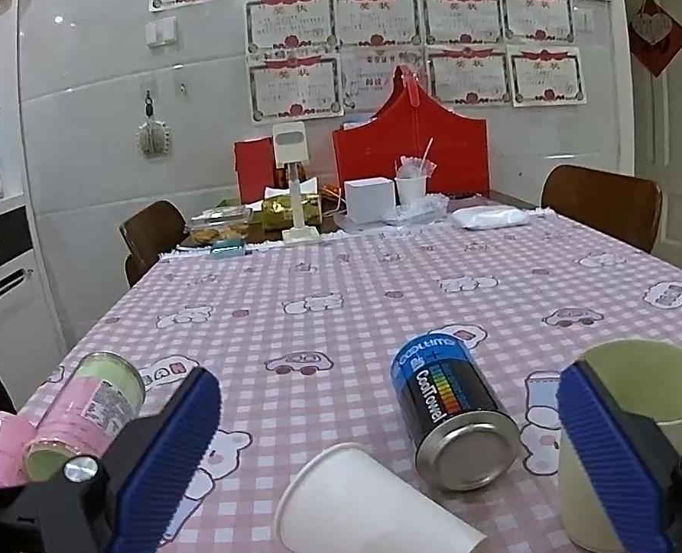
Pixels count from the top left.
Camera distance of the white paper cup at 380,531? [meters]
roughly 0.19 m
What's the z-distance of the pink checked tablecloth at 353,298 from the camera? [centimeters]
roughly 62 cm
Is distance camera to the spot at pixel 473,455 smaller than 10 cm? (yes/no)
no
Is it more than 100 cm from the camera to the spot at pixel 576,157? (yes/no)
yes
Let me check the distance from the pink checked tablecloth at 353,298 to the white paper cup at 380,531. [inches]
roughly 17 in
